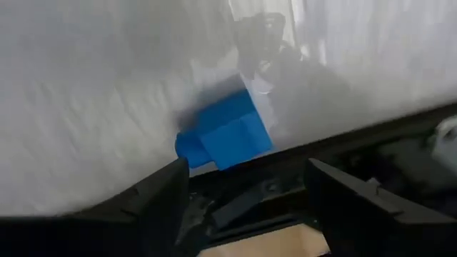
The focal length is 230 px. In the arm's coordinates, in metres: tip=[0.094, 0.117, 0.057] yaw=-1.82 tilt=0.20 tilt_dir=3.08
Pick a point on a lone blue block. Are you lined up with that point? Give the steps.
Lone blue block: at (225, 133)
Spot straight below the gripper: (244, 133)
Error right in the image: about -0.011 m
Error up in the image: about 0.000 m
Image right, in the arm's axes = (cos(yaw), sin(yaw)) = (cos(-1.82), sin(-1.82)) = (-0.247, -0.969)
Image up, in the arm's axes = (-sin(yaw), cos(yaw)) = (0.969, -0.247)
Move = error right * image right + error up * image up = -0.011 * (-0.247, -0.969) + 0.000 * (0.969, -0.247) = (0.003, 0.011) m
Goal = tip + move = (0.094, 0.117) + (0.003, 0.011) = (0.097, 0.128) m
Length of the move = sqrt(0.003^2 + 0.011^2) = 0.011 m
Lined up (within 0.02 m)? 0.011 < 0.02, so yes
